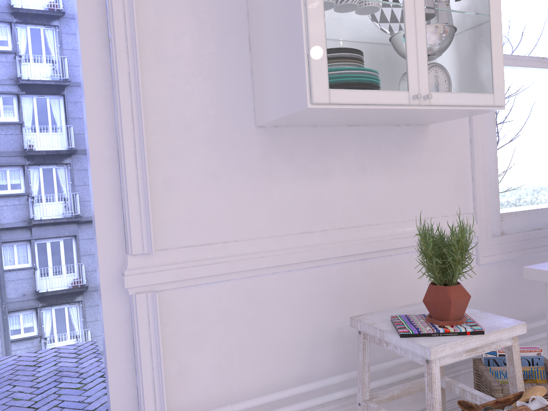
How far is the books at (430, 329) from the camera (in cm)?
150.5
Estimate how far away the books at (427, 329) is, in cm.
150.5
